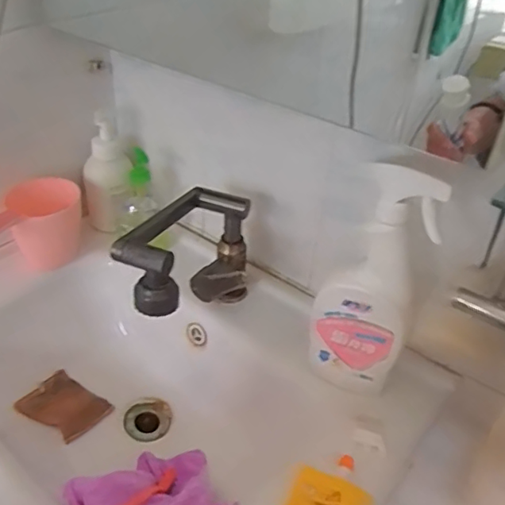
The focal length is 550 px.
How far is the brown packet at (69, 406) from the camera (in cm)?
75.2
